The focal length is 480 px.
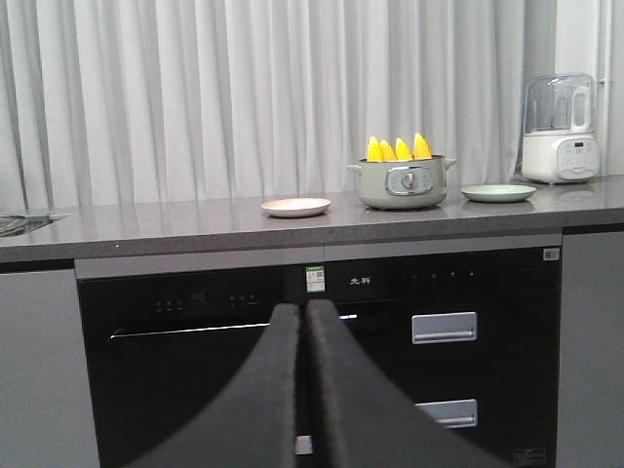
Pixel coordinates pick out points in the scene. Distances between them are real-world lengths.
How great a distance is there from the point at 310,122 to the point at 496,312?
2.864 feet

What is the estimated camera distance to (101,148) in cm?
172.8

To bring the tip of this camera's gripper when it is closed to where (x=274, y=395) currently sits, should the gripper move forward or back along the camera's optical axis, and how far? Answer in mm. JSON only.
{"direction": "back", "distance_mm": 42}

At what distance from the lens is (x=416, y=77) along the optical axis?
168.8 cm

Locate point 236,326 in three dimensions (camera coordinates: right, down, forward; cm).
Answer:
(-15.2, 26.7, 116.9)

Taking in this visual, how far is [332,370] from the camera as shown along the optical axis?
86 mm

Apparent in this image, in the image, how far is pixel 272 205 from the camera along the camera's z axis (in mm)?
1393

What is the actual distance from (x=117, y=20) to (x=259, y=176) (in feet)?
2.324

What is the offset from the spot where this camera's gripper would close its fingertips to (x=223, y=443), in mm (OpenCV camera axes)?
(-10, 0, -55)

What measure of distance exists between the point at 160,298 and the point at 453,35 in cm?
129.2

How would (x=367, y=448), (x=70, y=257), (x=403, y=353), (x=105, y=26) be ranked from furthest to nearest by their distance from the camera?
1. (x=105, y=26)
2. (x=403, y=353)
3. (x=70, y=257)
4. (x=367, y=448)

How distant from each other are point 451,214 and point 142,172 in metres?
1.096

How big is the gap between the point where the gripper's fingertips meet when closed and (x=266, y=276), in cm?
105.8

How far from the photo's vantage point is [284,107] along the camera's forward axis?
171.5 centimetres

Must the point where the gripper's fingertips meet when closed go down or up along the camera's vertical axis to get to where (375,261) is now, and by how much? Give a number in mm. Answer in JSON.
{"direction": "down", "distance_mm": 84}

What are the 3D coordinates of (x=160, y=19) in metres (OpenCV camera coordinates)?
(-0.468, -0.660, 1.647)

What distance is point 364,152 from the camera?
69.43 inches

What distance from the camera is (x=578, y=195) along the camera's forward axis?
1370 mm

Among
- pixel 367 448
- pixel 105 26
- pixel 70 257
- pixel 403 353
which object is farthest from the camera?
pixel 105 26

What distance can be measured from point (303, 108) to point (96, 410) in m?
1.123

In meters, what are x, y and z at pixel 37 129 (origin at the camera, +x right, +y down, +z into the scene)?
(-0.919, -0.301, 1.722)

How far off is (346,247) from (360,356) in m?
1.078

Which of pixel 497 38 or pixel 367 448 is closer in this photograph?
pixel 367 448

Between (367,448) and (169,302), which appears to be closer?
(367,448)

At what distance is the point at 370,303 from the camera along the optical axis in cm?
119.4

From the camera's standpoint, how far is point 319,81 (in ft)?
5.605

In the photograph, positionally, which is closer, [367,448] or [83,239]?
[367,448]
